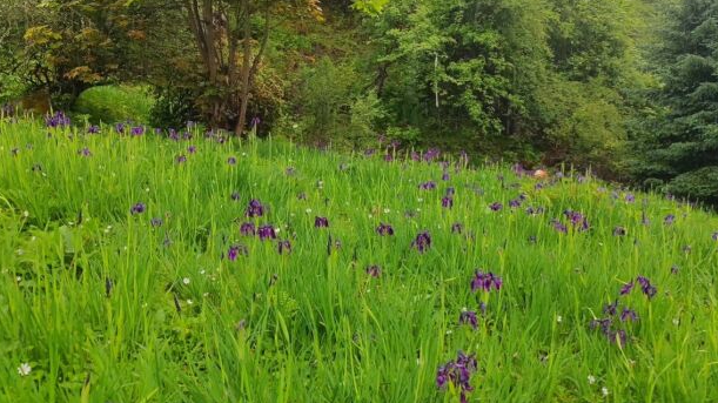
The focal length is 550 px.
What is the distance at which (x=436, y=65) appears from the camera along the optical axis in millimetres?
17748

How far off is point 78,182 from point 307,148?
3.23m

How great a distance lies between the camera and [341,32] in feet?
76.3

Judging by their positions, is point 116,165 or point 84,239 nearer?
point 84,239

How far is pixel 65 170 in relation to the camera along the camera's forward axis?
326 centimetres

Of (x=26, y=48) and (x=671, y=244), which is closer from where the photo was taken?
(x=671, y=244)

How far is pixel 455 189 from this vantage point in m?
4.46

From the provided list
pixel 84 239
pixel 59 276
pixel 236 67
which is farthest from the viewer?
pixel 236 67

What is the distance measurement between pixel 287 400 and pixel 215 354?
1.93 feet

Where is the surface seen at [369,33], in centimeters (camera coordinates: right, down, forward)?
(42, -668, 2197)

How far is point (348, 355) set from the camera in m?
1.74

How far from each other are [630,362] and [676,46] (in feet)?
54.9

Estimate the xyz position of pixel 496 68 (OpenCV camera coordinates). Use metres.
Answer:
(4.55, -4.39, 18.33)

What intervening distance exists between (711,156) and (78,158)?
15704 mm

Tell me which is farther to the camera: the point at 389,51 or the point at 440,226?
the point at 389,51

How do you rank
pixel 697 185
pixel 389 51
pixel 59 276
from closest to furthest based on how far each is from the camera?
pixel 59 276 < pixel 697 185 < pixel 389 51

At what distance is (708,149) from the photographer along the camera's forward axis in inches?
575

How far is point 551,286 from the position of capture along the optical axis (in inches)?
97.4

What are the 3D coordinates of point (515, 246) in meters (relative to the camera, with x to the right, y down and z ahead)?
(0.80, 0.23, 2.82)

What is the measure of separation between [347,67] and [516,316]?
18.3 m

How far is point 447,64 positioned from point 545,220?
1567 cm

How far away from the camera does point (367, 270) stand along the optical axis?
8.08ft

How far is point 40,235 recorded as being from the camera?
2.71 metres
